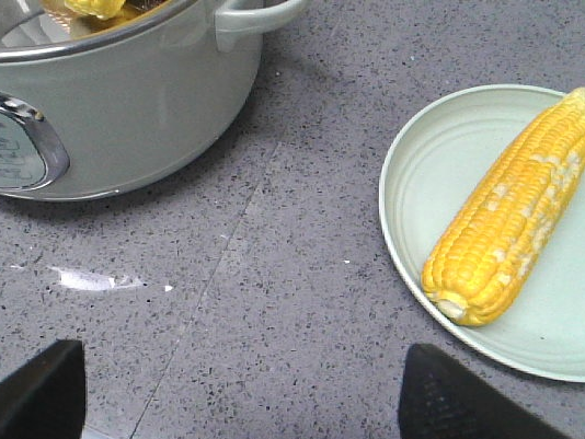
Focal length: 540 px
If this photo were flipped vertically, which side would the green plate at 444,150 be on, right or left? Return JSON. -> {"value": "right"}
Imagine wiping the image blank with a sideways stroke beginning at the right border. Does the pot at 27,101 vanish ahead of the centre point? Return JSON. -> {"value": "no"}
